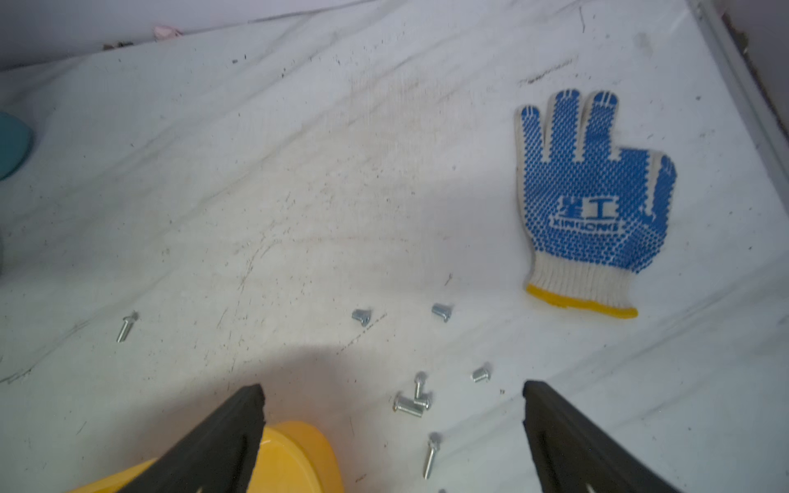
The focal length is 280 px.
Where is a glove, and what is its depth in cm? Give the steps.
Location: (593, 189)
Endpoints: (594, 93), (600, 312)
Apparent size = √((600 − 594)² + (312 − 93)²) = 219 px
Actual size ≈ 20.1 cm
Depth = focal length × actual size / apparent size = 280 × 20.1 / 219 = 25.7 cm
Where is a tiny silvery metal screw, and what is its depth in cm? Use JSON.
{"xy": [360, 315], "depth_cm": 24.9}
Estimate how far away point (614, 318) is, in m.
0.220
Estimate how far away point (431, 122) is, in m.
0.299
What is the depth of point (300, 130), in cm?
32.2
